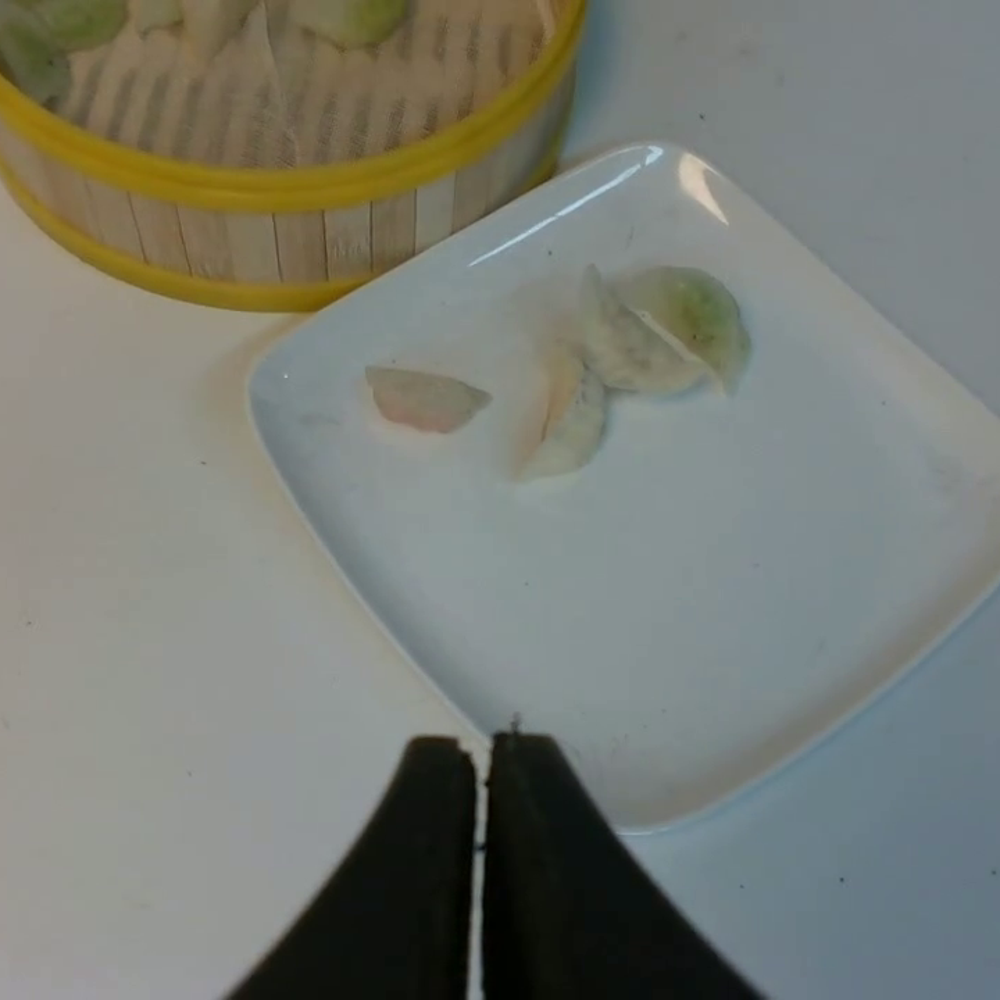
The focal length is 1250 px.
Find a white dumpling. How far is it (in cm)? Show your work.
Location: (639, 363)
Edges: (579, 307), (674, 392)
Apparent size = √((674 - 579)² + (392 - 307)²) = 127 px
True size ≈ 5.3 cm
Depth = focal length × true size / apparent size = 1250 × 5.3 / 127 = 52.2 cm
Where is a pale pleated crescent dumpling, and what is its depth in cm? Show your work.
Location: (682, 296)
Edges: (648, 271), (746, 357)
Apparent size = √((746 - 648)² + (357 - 271)²) = 130 px
True size ≈ 5.6 cm
Depth = focal length × true size / apparent size = 1250 × 5.6 / 130 = 53.8 cm
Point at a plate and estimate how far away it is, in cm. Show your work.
Location: (664, 606)
Edges: (433, 247), (863, 708)
Apparent size = √((863 - 433)² + (708 - 247)²) = 630 px
True size ≈ 24.2 cm
Depth = focal length × true size / apparent size = 1250 × 24.2 / 630 = 48.0 cm
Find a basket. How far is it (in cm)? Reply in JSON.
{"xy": [232, 238], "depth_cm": 47.5}
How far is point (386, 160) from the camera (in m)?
0.465
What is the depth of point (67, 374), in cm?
49.0
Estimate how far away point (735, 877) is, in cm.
40.9
